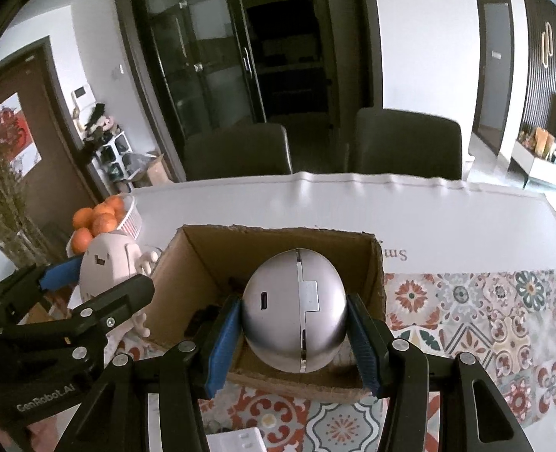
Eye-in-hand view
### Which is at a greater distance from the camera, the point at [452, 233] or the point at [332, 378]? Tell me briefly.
Farther: the point at [452, 233]

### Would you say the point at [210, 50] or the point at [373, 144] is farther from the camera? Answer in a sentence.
The point at [210, 50] is more distant.

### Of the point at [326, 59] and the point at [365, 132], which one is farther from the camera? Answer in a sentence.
The point at [326, 59] is deeper.

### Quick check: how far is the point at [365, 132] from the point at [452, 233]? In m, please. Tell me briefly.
Around 0.430 m, point to point.

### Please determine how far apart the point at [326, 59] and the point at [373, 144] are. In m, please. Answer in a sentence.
I get 0.953 m.

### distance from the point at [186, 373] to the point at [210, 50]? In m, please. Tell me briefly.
About 1.648 m apart.

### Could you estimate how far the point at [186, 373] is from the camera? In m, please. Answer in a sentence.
That's 0.060 m.

